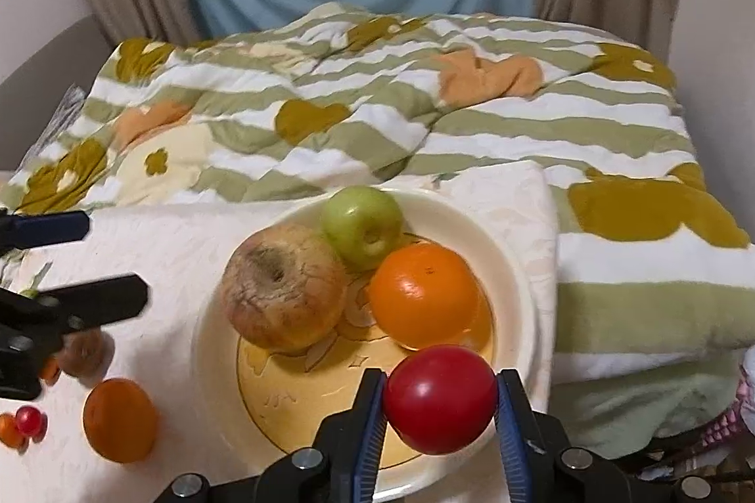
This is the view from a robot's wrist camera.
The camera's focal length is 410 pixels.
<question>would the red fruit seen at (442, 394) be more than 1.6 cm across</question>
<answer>Yes</answer>
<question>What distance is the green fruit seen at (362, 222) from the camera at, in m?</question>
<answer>Approximately 0.233 m.</answer>
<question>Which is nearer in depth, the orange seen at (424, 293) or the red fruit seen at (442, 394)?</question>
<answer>The red fruit is nearer the lens.</answer>
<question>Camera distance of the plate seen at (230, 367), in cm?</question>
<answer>The camera is 22.3 cm from the plate seen at (230, 367).</answer>
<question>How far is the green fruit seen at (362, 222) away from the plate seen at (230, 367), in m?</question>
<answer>Around 0.122 m.</answer>
